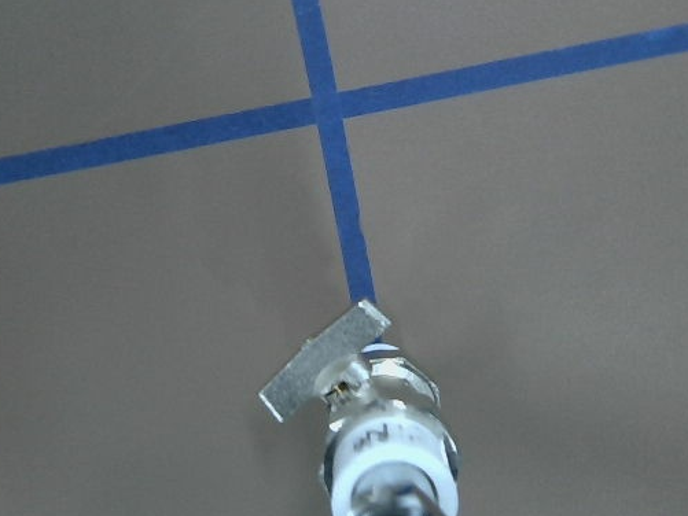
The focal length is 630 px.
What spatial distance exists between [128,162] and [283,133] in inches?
2.37

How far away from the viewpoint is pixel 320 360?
0.226m

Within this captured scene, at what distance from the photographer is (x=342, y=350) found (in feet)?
0.739

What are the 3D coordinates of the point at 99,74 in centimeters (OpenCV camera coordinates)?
(-9.1, -6.8, 23.7)

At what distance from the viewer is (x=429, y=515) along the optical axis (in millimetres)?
156

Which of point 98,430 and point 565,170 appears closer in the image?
point 565,170

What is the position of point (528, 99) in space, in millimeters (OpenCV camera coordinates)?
(69, -59, 235)

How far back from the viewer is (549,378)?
252 millimetres

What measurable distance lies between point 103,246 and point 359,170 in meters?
0.103

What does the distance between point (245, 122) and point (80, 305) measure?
9.8 cm

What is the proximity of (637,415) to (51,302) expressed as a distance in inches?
9.39

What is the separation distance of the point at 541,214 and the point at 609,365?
0.067 metres

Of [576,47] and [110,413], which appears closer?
[576,47]

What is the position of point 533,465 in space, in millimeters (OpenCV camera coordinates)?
(78, 85, 258)

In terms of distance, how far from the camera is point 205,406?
258 mm

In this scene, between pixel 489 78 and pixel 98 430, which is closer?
pixel 489 78

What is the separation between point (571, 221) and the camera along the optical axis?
0.794 feet

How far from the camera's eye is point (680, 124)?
0.235 meters

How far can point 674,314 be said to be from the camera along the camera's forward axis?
0.247m

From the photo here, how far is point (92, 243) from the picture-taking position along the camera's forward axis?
0.813 feet

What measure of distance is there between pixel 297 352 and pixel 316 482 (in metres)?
0.057
